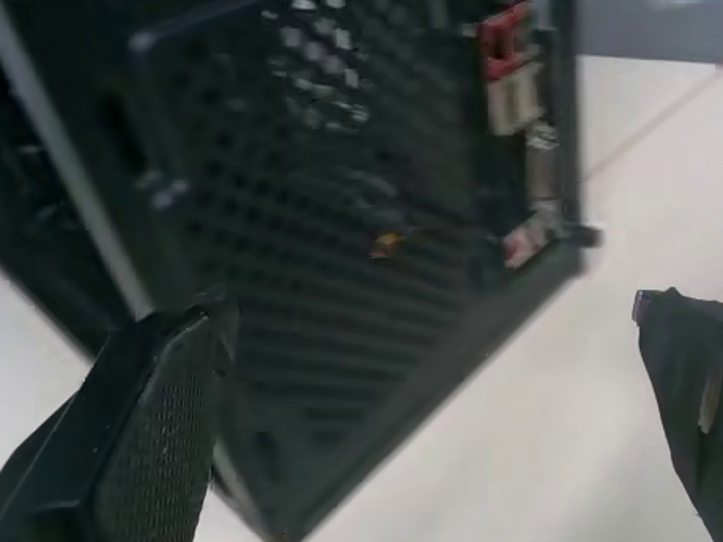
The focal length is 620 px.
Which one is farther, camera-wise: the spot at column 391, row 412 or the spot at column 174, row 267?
the spot at column 391, row 412

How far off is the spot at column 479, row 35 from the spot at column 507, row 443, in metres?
~0.144 meters

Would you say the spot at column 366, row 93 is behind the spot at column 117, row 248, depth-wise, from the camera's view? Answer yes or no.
yes

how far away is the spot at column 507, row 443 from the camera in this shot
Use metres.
~0.226 meters

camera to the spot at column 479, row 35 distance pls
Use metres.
~0.199 meters

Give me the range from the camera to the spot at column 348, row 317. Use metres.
~0.195 meters

